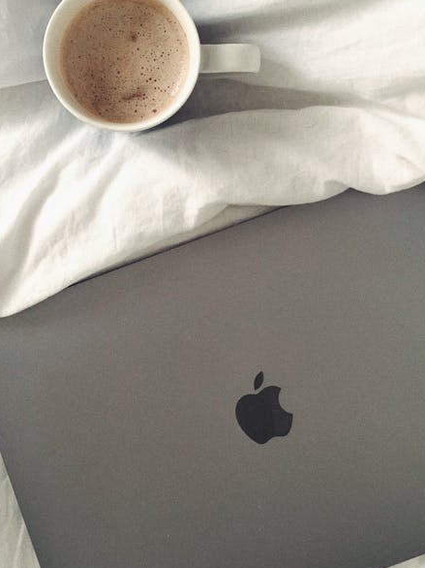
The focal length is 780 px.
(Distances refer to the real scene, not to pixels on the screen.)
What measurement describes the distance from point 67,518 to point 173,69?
1.25 ft

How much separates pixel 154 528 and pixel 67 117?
0.36 meters

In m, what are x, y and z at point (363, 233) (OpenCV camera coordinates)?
(0.13, -0.04, 0.67)

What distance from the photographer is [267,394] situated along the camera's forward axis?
66cm

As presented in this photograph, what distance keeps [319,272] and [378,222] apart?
0.21ft

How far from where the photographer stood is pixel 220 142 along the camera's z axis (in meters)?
0.67

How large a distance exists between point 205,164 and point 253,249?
83mm

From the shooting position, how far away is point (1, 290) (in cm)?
66

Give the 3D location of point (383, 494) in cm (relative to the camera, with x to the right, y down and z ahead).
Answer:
(14, 17, 66)

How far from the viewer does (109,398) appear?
2.17 feet

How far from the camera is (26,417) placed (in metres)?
0.66

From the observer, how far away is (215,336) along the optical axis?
2.17 feet

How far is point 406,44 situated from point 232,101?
0.53 feet

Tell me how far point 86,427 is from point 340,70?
363 millimetres

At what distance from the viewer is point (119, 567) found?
0.66 meters

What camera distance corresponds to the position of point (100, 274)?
0.67 meters

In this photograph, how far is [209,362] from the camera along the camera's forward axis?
0.66 meters

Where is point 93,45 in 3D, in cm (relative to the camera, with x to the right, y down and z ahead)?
(-10, -20, 64)
